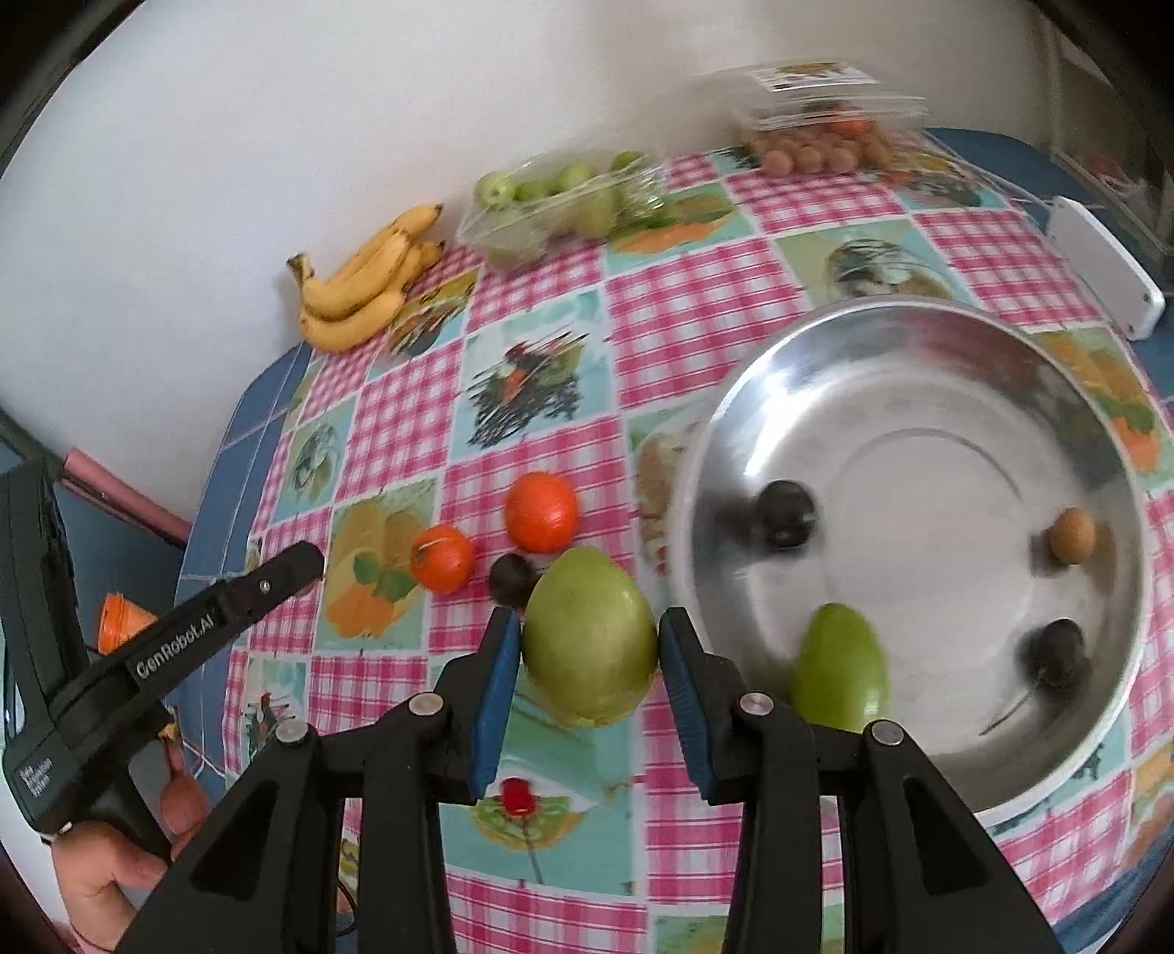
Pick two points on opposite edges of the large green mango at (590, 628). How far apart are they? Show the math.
Actual span ~ 5.0 cm
Endpoints: (590, 547), (590, 726)
Span in the image = 726 - 547 = 179 px
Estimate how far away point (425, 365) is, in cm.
34.8
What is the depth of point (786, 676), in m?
0.156
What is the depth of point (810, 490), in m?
0.185
